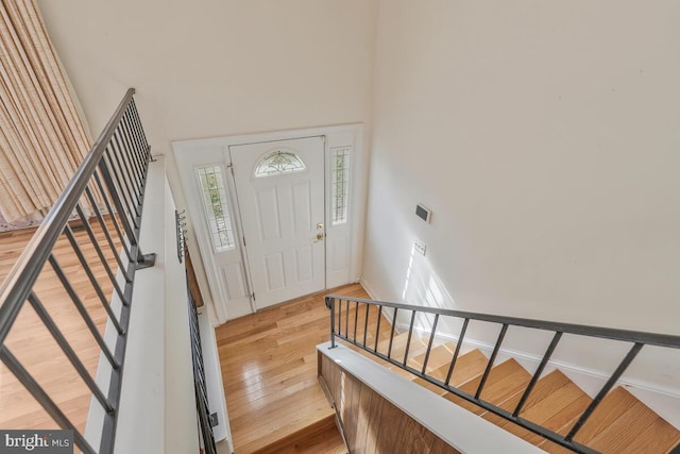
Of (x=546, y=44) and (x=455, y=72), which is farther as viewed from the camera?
(x=455, y=72)

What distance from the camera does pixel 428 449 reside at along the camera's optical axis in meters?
1.31

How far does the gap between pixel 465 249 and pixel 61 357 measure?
246cm

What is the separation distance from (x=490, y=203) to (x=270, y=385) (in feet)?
8.75

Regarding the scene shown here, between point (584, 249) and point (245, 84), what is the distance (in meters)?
2.78

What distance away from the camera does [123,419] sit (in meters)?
0.83

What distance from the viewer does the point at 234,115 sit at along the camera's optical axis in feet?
9.24

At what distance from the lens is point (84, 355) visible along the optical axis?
1382 mm

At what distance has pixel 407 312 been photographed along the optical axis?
11.4ft

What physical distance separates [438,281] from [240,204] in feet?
7.00

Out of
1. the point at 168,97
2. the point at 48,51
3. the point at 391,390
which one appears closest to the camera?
the point at 391,390

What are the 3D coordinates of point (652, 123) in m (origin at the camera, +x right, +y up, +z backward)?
(1.30, 0.43, -1.27)

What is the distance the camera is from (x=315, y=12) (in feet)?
8.75

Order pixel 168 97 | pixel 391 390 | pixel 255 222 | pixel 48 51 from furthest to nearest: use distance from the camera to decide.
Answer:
pixel 255 222, pixel 168 97, pixel 48 51, pixel 391 390

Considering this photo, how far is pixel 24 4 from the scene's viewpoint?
1.93m

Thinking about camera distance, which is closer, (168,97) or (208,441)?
(208,441)

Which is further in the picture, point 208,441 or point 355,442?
point 355,442

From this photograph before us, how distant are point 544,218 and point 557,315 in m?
0.58

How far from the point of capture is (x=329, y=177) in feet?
11.6

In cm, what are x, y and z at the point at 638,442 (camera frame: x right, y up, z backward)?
(132, -96, -136)

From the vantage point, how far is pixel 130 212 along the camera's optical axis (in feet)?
5.13

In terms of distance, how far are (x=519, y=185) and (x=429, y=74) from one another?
45.9 inches

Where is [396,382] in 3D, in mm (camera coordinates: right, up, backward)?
(299, -817, -1608)
